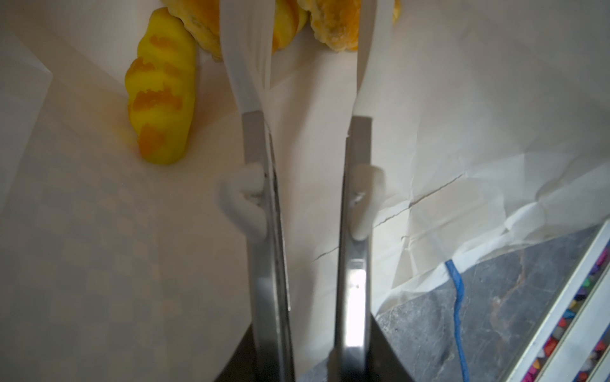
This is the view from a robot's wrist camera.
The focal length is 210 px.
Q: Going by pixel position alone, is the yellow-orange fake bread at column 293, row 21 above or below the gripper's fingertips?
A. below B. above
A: B. above
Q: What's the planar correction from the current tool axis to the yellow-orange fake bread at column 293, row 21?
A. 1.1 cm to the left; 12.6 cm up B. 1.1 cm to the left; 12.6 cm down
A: A. 1.1 cm to the left; 12.6 cm up
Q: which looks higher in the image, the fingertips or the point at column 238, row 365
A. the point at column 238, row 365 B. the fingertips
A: B. the fingertips
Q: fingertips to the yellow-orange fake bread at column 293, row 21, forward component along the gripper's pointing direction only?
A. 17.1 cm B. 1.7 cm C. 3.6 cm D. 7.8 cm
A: A. 17.1 cm
